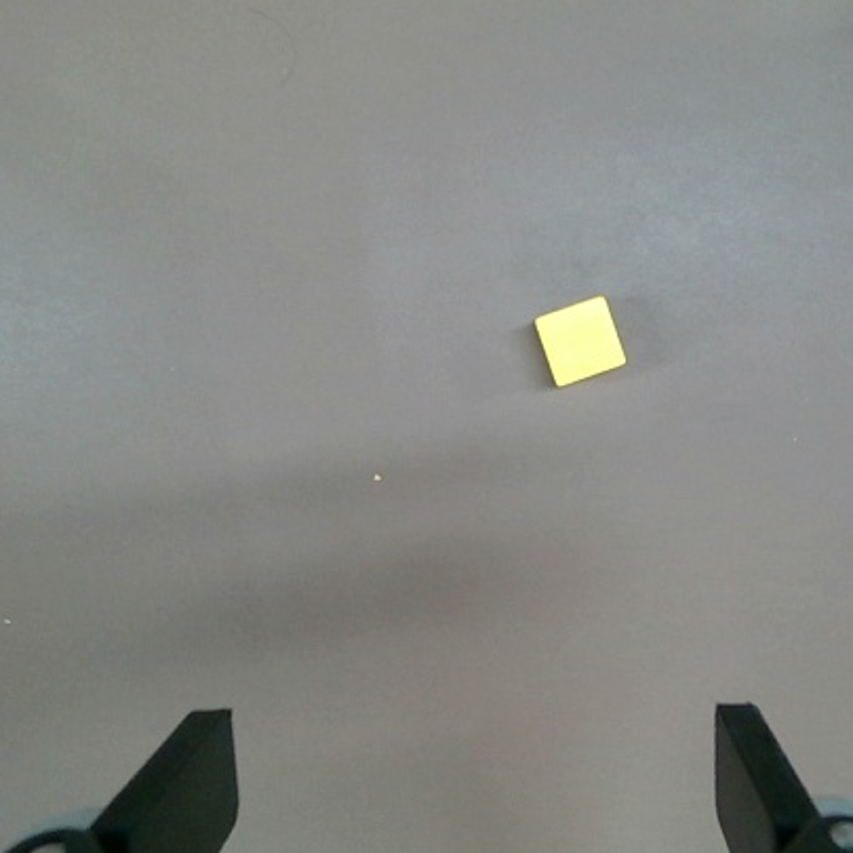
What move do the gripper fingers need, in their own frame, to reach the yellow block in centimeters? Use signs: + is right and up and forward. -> (4.7, 7.4, 39.6)
